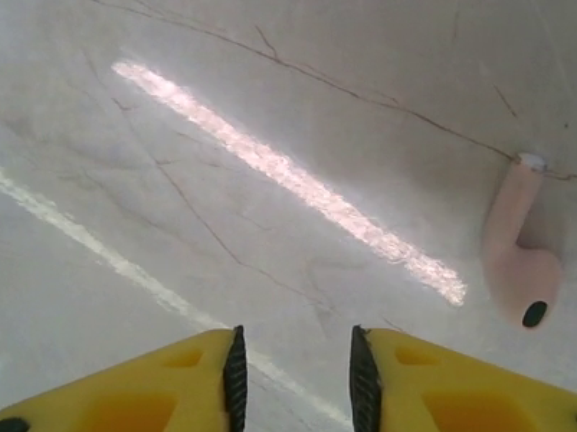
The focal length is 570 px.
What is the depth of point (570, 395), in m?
0.066
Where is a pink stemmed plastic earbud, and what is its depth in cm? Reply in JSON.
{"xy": [523, 277], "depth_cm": 10.7}
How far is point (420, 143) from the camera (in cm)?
11.1
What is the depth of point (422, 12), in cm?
10.2
